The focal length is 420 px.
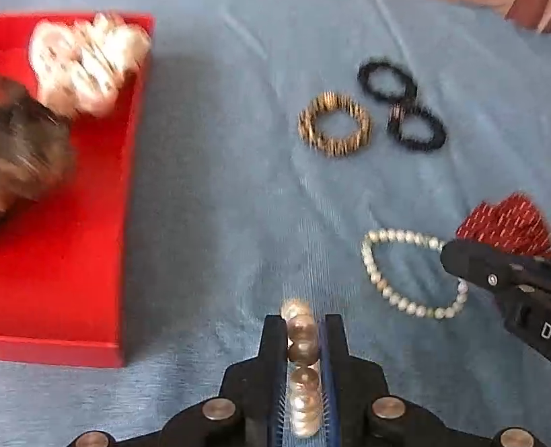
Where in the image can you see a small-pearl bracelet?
(399, 291)

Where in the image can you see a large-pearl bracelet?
[301, 378]

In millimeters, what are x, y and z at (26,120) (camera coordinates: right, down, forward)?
(-126, -51, 175)

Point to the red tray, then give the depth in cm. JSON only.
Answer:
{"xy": [120, 240], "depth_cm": 17.1}

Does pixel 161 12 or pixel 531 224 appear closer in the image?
pixel 531 224

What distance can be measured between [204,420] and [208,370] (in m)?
0.112

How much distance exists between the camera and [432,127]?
0.326 meters

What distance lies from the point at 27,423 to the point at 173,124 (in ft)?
0.652

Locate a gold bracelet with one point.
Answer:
(335, 124)

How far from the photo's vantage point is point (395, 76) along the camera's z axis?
35.8 centimetres

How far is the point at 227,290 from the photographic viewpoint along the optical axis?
208 millimetres

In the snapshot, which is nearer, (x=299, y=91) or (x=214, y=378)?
(x=214, y=378)

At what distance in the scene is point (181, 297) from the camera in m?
0.200

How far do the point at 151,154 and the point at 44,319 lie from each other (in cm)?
12.0

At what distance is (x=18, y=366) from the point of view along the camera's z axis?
15.6cm

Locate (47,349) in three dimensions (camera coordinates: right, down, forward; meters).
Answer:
(-0.093, 0.050, 0.143)

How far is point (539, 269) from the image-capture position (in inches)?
6.89

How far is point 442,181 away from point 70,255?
0.260 m

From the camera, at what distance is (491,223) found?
0.247m

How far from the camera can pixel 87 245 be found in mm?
198

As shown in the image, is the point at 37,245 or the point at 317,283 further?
the point at 317,283
